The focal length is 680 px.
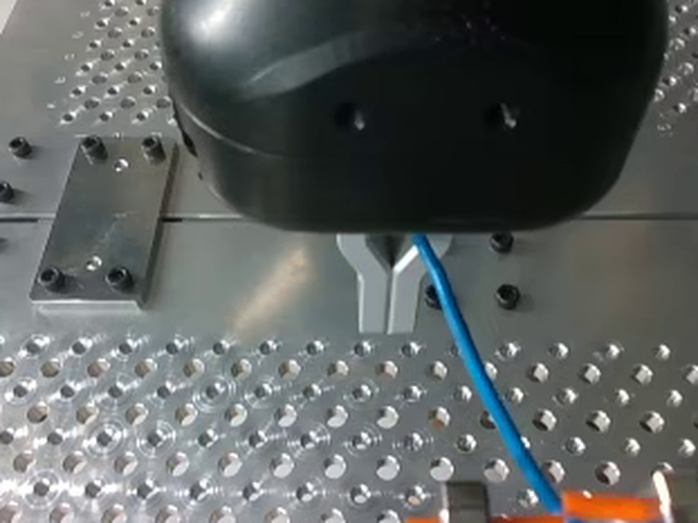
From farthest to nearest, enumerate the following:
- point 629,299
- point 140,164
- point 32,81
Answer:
point 32,81 → point 140,164 → point 629,299

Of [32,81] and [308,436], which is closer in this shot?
[308,436]

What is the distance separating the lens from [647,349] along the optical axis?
279 millimetres

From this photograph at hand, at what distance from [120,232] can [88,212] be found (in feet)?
0.070

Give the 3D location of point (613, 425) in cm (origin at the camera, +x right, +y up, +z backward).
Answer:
(10.1, -6.3, -26.1)

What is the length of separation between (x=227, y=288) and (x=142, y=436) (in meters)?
0.074

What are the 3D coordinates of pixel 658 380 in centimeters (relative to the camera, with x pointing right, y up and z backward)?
(12.2, -4.7, -27.1)

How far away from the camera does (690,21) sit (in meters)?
0.395

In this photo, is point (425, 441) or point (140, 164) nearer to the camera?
point (425, 441)

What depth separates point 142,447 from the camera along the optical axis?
0.262 m

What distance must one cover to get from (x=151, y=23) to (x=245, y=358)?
0.239 meters

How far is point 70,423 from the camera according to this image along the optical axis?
26.9 cm

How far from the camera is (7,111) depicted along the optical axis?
0.376 meters

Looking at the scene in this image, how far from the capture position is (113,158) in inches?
13.61

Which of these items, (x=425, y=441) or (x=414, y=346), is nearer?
(x=425, y=441)

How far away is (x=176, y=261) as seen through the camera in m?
0.313

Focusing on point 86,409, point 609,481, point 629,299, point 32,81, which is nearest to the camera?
point 609,481

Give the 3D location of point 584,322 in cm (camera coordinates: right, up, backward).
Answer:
(9.9, -2.5, -28.7)

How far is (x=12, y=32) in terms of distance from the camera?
1.360 ft

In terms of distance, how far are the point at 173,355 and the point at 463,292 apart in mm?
127

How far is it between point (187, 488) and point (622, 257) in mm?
208

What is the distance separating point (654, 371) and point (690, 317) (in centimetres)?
3.2

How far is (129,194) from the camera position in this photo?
1.090 feet
